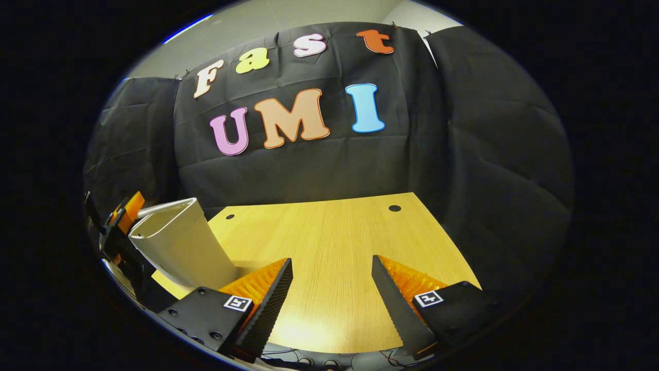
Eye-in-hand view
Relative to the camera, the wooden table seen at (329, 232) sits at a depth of 55.1 cm.
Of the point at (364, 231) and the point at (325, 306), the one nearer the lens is the point at (325, 306).
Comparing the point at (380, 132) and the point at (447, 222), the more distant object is the point at (447, 222).
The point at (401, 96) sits 64.4 cm from the camera.
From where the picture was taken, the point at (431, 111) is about 65.2 cm away.
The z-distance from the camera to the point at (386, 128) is 72.6 cm.
